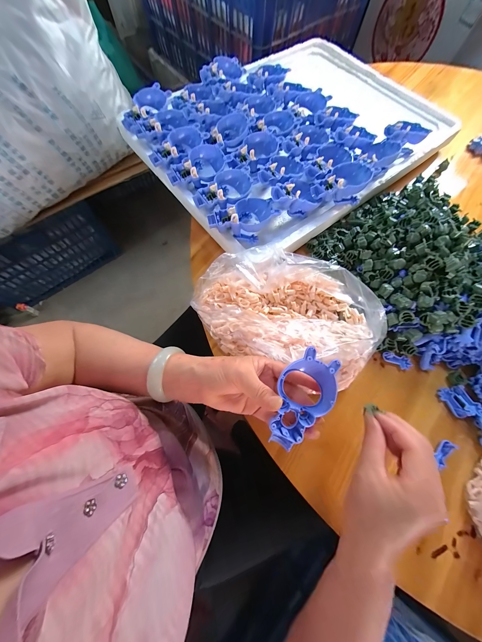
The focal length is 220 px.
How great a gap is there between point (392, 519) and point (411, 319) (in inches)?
9.21

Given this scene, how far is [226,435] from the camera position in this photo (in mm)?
787

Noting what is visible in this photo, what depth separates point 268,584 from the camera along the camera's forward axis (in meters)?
0.70

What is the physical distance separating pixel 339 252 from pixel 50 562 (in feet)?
1.48

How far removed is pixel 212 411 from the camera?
873 millimetres

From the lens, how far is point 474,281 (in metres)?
0.30

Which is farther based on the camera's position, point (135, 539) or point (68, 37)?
point (68, 37)

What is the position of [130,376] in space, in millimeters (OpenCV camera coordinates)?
(-135, 69, 269)

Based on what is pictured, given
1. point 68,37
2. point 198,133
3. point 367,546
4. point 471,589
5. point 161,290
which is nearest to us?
point 367,546

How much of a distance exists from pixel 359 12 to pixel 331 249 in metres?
1.36

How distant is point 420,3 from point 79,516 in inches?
79.50

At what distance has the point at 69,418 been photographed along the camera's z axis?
19.8cm

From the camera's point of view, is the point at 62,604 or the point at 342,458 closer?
the point at 62,604

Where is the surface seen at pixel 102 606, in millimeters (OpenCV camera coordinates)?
(-90, 187, 144)

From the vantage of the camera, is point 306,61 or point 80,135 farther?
point 80,135

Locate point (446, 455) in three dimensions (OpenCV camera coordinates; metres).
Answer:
(0.257, 0.169, 0.275)

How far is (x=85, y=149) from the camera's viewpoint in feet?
2.35

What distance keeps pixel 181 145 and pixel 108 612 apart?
56.5 centimetres

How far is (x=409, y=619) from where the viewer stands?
49.5cm

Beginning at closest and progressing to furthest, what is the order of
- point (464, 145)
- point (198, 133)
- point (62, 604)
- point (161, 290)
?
1. point (62, 604)
2. point (198, 133)
3. point (464, 145)
4. point (161, 290)

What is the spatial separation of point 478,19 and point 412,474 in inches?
69.61

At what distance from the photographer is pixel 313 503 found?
10.07 inches

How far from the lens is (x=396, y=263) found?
1.046 ft
